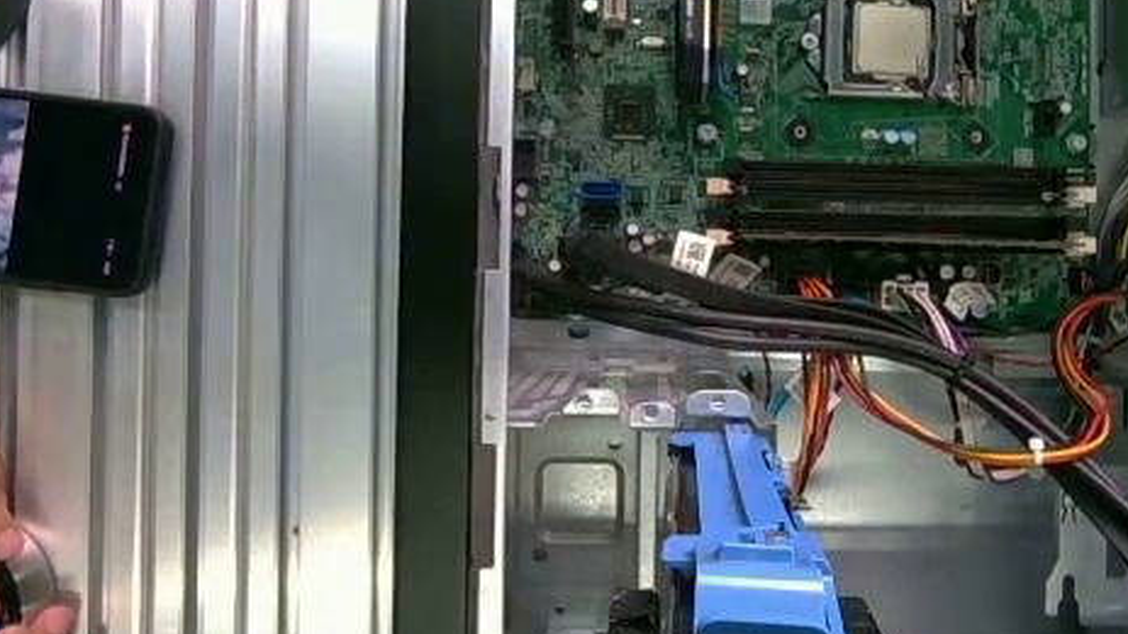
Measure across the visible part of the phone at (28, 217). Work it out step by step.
Real span ≈ 7.8 cm
Endpoints: (21, 283), (42, 96)
Span in the image = √((42 - 21)² + (283 - 96)²) = 188 px
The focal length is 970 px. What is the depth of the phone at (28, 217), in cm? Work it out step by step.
Depth = focal length × real span / span in the image = 970 × 7.8 / 188 = 40.2 cm
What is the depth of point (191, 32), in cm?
41.0
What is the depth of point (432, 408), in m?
0.24
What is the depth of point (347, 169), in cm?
41.3
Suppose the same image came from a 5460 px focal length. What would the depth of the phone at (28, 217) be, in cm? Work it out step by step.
Depth = focal length × real span / span in the image = 5460 × 7.8 / 188 = 226.5 cm
